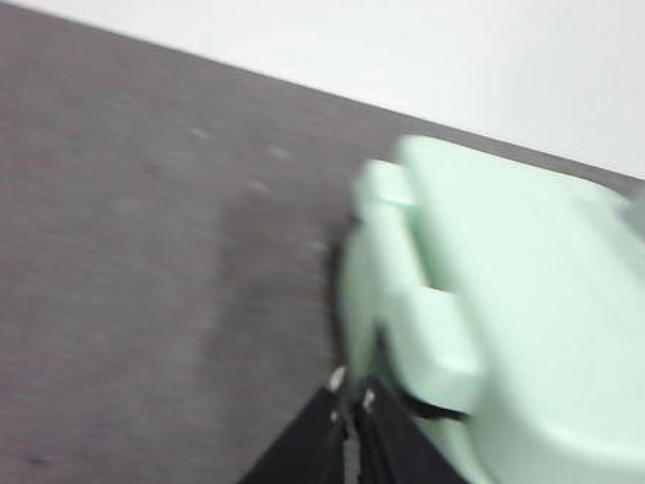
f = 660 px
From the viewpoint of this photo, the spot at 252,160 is 51.9 cm away.
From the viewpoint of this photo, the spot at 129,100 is 54.0 cm away.
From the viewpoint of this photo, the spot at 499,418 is 22.4 cm away.
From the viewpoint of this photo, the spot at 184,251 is 38.5 cm away.
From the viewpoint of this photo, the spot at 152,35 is 68.0 cm away.
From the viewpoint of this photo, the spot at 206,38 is 68.7 cm away.
